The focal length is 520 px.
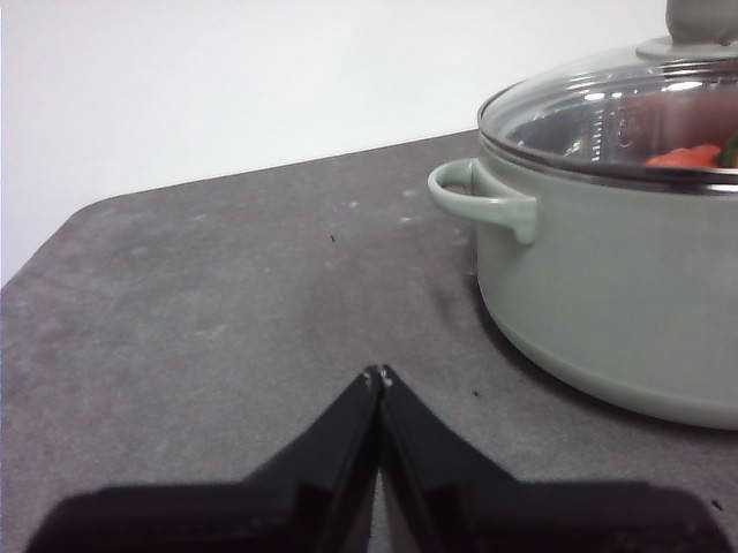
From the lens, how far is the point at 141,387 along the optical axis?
1.192 ft

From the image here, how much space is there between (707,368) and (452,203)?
13.1 centimetres

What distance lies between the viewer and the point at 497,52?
758mm

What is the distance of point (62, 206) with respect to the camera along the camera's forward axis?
75.9 centimetres

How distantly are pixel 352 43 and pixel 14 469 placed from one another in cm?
62.5

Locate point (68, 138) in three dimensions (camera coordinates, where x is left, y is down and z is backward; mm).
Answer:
(422, -189, -720)

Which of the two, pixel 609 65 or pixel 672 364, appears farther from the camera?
pixel 609 65

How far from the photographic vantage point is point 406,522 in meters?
0.089

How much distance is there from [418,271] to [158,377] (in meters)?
0.217

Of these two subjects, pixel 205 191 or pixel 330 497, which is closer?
pixel 330 497

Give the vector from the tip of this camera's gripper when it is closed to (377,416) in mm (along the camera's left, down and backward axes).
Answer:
(0, 3, 21)

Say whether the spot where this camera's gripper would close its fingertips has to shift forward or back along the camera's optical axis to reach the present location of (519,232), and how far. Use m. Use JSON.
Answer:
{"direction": "forward", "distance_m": 0.119}

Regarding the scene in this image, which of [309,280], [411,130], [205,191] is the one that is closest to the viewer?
[309,280]

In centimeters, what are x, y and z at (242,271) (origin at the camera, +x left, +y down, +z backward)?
(12.8, -0.6, -49.7)

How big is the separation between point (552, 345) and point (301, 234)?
13.15 inches

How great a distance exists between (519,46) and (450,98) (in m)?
0.119

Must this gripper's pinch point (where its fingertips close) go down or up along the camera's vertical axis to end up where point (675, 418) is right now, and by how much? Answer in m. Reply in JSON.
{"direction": "down", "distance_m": 0.040}

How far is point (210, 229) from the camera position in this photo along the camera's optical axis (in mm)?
601

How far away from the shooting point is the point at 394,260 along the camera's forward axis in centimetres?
46.8

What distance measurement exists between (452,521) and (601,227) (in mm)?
191

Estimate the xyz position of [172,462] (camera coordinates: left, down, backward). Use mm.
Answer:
(117, 106, -300)

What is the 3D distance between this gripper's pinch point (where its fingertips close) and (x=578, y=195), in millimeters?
139

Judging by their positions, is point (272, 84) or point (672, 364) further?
point (272, 84)

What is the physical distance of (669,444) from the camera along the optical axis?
0.260 m

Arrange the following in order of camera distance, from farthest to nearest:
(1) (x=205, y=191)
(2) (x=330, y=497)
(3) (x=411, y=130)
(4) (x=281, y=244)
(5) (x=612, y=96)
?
(3) (x=411, y=130)
(1) (x=205, y=191)
(4) (x=281, y=244)
(5) (x=612, y=96)
(2) (x=330, y=497)

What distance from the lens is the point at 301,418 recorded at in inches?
12.39

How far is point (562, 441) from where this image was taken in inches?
10.68
